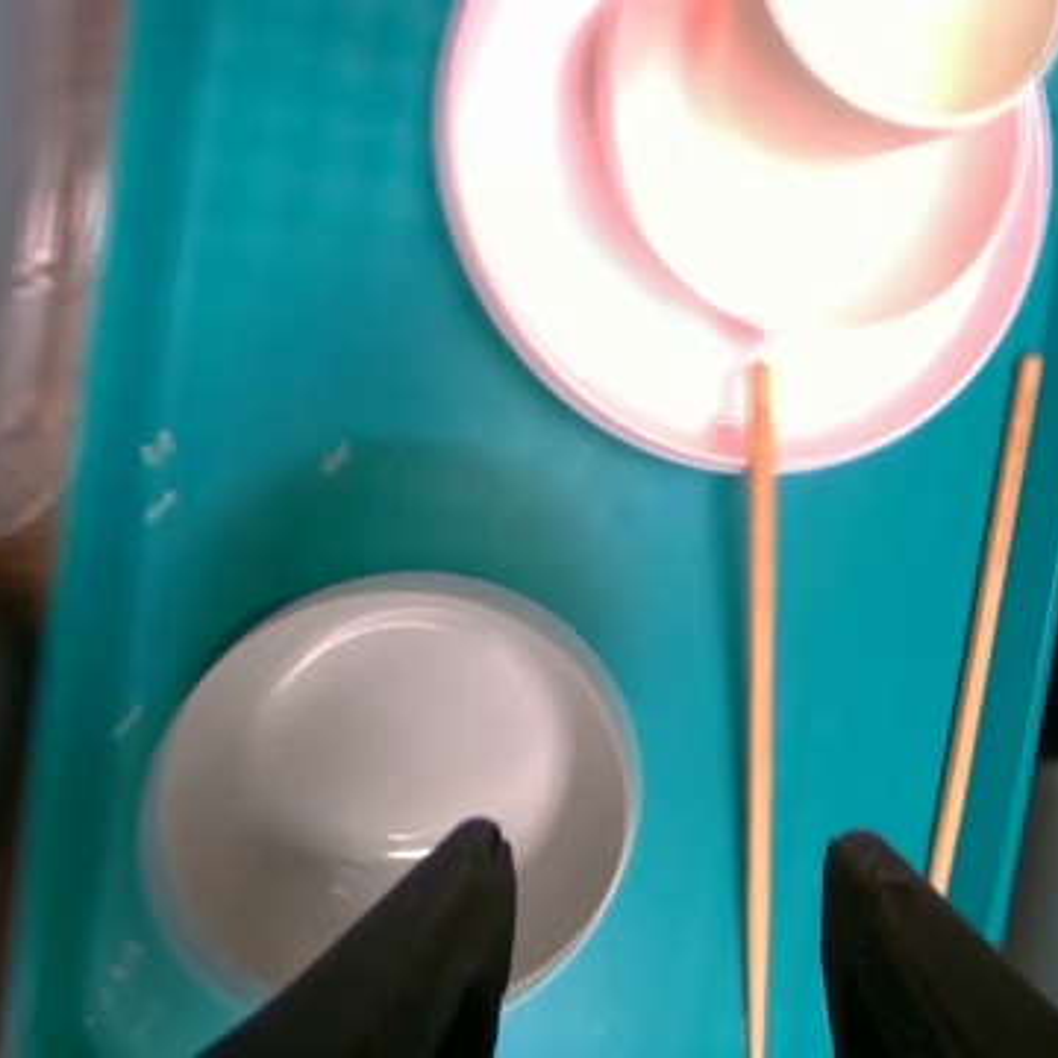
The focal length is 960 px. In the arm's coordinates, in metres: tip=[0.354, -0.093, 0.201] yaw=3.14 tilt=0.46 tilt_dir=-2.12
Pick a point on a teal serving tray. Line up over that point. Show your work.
Teal serving tray: pixel (333, 442)
Going straight down, the gripper lands at: (505, 603)
Error right in the picture ≈ -0.049 m
Error up in the picture ≈ 0.047 m
Picture right, in the arm's axes = (cos(yaw), sin(yaw)) = (cos(3.14), sin(3.14)) = (-1.000, 0.002)
Picture up, in the arm's axes = (-sin(yaw), cos(yaw)) = (-0.002, -1.000)
Move = error right × picture right + error up × picture up = -0.049 × (-1.000, 0.002) + 0.047 × (-0.002, -1.000) = (0.049, -0.047) m
Target = tip + move = (0.354, -0.093) + (0.049, -0.047) = (0.403, -0.140) m
Distance to move = √(0.049² + (-0.047)²) = 0.068 m
Lined up before the move (within 0.02 m)? 0.068 ≥ 0.02, so no
